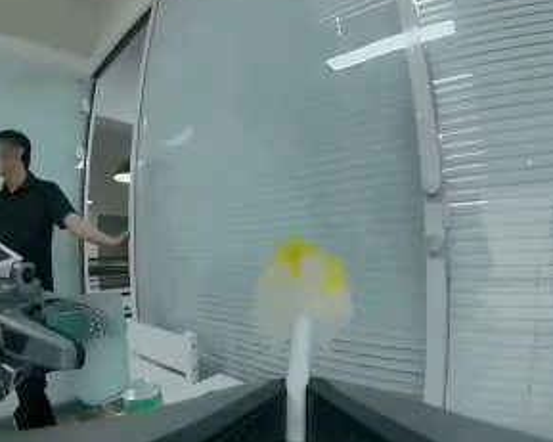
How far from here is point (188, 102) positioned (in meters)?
0.958

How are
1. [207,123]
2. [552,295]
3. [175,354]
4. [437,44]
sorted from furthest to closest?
[207,123], [175,354], [437,44], [552,295]

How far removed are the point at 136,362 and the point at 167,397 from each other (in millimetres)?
261

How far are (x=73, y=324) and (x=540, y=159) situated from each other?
661mm

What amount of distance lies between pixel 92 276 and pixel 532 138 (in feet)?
8.283

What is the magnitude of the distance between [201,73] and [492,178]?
35.72 inches

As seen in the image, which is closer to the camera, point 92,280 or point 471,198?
point 471,198

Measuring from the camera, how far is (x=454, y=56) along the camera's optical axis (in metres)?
0.436

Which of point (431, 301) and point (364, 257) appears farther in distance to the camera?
point (364, 257)

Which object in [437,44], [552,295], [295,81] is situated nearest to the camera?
[552,295]

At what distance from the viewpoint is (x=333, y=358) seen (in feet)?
1.874

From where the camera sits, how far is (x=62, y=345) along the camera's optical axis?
0.195m

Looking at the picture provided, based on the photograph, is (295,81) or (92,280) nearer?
(295,81)

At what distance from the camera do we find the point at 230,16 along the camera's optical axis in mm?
853

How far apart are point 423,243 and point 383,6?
1.693 feet

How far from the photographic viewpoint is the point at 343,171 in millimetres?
580

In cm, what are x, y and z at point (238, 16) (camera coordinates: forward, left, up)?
(82.9, 13.1, 66.0)

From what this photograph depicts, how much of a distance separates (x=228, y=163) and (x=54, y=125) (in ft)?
5.694

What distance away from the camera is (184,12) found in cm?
105.5

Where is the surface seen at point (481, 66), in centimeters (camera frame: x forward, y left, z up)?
(40.8, -35.6, 28.3)

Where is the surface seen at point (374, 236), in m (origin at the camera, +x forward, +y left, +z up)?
(0.532, -0.187, -0.028)

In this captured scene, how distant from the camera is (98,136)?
81.96 inches

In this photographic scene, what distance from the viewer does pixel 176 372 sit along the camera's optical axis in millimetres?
753
